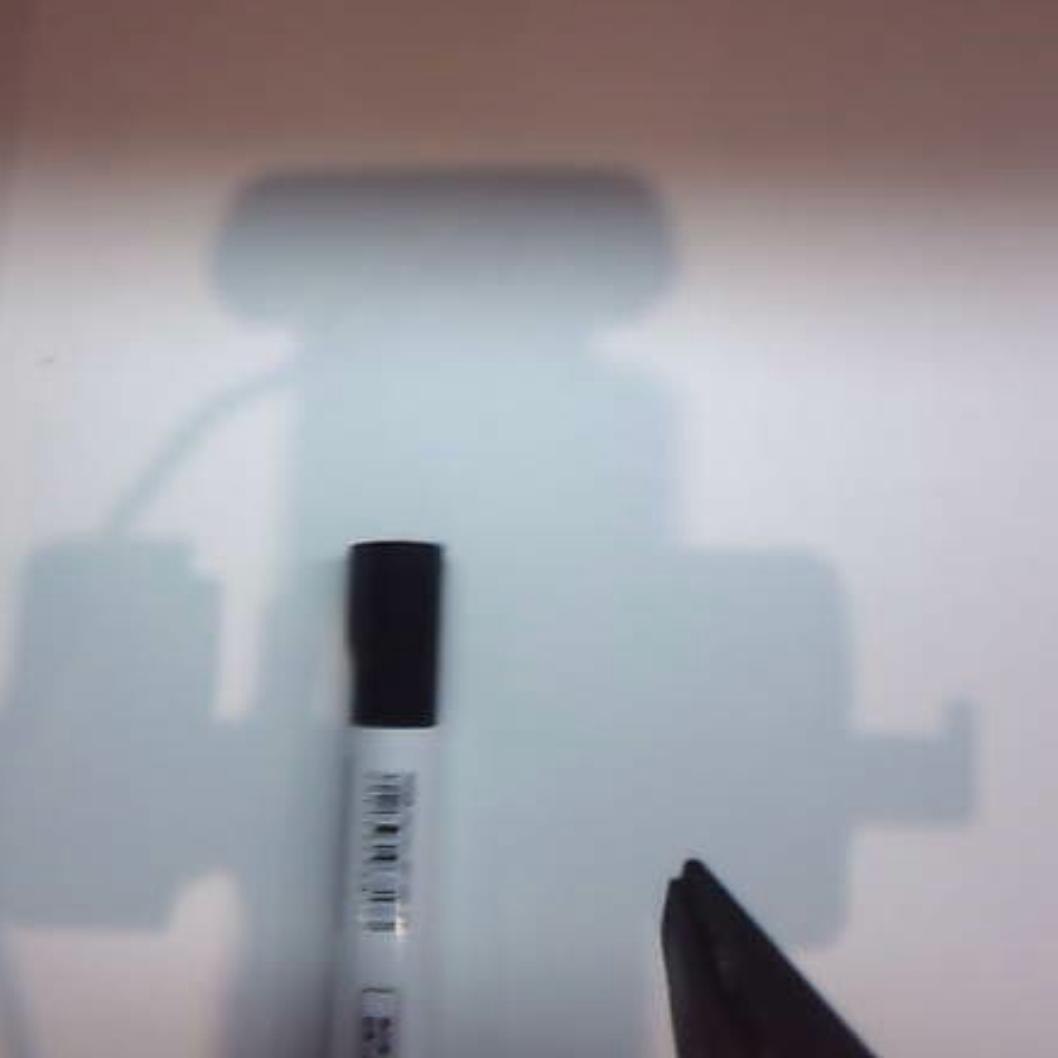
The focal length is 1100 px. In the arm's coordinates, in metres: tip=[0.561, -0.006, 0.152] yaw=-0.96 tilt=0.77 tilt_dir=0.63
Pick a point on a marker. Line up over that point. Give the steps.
Marker: pixel (385, 1008)
Spot straight below the gripper: (392, 820)
Gap right in the picture ≈ -0.001 m
Gap up in the picture ≈ -0.029 m
Picture right, in the arm's axes = (cos(yaw), sin(yaw)) = (cos(-0.96), sin(-0.96)) = (0.574, -0.819)
Picture up, in the arm's axes = (-sin(yaw), cos(yaw)) = (0.819, 0.574)
Move = gap right × picture right + gap up × picture up = -0.001 × (0.574, -0.819) + (-0.029) × (0.819, 0.574) = (-0.024, -0.016) m
Target = tip + move = (0.561, -0.006) + (-0.024, -0.016) = (0.537, -0.022) m
Length of the move = √((-0.024)² + (-0.016)²) = 0.029 m
Lined up before the move (within 0.02 m)? 0.029 ≥ 0.02, so no
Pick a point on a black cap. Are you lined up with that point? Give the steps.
Black cap: pixel (397, 576)
Spot straight below the gripper: (392, 820)
Gap right in the picture ≈ 0.000 m
Gap up in the picture ≈ 0.039 m
Picture right, in the arm's axes = (cos(yaw), sin(yaw)) = (cos(-0.96), sin(-0.96)) = (0.574, -0.819)
Picture up, in the arm's axes = (-sin(yaw), cos(yaw)) = (0.819, 0.574)
Move = gap right × picture right + gap up × picture up = 0.000 × (0.574, -0.819) + 0.039 × (0.819, 0.574) = (0.032, 0.022) m
Target = tip + move = (0.561, -0.006) + (0.032, 0.022) = (0.593, 0.016) m
Length of the move = √(0.032² + 0.022²) = 0.039 m
Lined up (within 0.02 m)? 0.039 ≥ 0.02, so no
